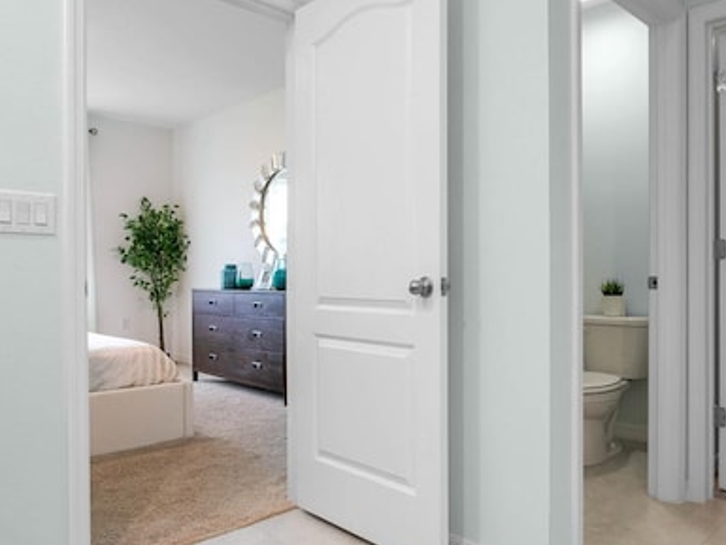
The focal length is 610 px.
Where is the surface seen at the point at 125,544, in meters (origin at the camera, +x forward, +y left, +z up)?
(2.17, 0.79, -0.92)

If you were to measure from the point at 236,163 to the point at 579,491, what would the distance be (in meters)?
4.77

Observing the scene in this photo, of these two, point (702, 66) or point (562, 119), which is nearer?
point (562, 119)

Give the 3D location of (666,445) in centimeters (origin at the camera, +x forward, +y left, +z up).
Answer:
(238, -123, -70)

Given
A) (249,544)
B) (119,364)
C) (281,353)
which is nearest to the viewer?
(249,544)

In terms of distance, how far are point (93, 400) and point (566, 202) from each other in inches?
101

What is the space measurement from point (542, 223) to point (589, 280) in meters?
1.88

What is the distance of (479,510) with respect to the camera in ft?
6.19

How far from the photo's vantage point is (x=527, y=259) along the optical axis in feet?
5.75

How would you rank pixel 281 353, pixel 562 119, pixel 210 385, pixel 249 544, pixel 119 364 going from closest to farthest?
pixel 562 119 → pixel 249 544 → pixel 119 364 → pixel 281 353 → pixel 210 385

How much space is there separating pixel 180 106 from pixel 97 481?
3989 mm

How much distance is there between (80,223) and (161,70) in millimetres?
3381

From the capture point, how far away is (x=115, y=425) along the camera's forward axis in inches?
128

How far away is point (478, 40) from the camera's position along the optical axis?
1882 mm

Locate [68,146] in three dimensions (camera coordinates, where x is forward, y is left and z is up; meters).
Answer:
(1.86, 0.85, 0.37)

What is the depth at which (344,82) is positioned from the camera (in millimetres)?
2132

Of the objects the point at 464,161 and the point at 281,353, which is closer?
the point at 464,161

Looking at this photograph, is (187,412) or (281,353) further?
(281,353)

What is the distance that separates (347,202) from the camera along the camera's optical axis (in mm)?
2119

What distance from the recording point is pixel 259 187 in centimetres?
552

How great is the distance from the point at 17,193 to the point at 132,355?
173 cm

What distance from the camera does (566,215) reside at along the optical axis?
177cm

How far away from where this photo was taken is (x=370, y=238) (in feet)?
6.63
